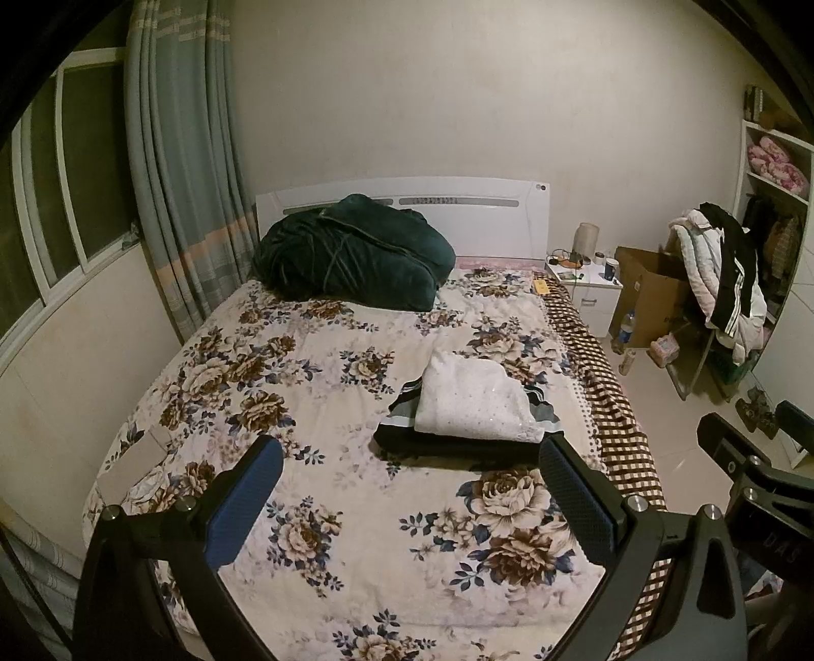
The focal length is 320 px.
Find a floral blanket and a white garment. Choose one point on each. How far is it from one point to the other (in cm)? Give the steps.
Floral blanket: pixel (371, 554), depth: about 51.9 cm
White garment: pixel (470, 398), depth: about 64.8 cm
Gap in the image plane: about 36.2 cm
Depth gap = 64.8 - 51.9 = 12.9 cm
Straight-line distance = sqrt(gap in the image plane^2 + depth gap^2) = sqrt(36.2^2 + 12.9^2) = 38.4 cm
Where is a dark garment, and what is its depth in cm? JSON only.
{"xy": [362, 251], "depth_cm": 124.7}
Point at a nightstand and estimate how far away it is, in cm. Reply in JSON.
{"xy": [594, 295], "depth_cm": 150.5}
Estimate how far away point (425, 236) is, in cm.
136.4
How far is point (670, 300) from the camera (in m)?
1.385
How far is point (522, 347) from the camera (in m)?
1.003
